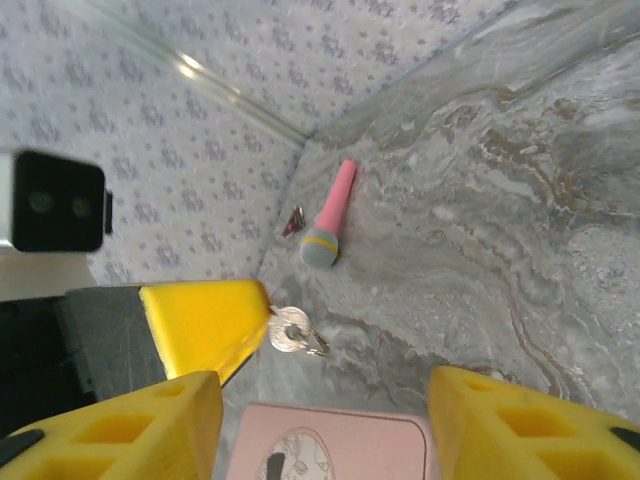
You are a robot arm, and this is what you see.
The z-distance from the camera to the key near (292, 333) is 13.8 centimeters.
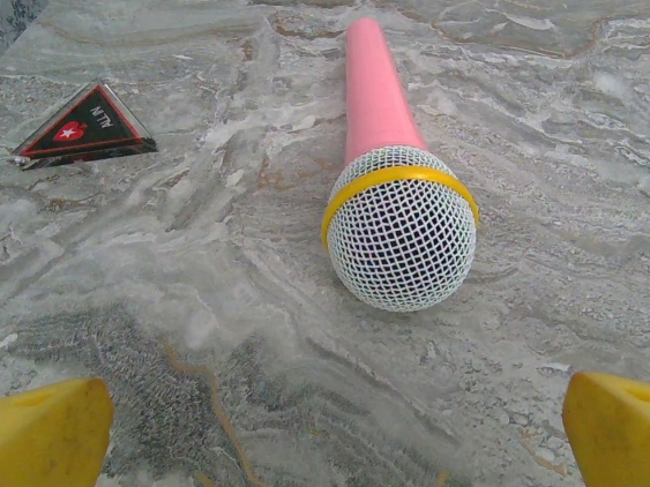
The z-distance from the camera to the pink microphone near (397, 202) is 13.4 centimeters.
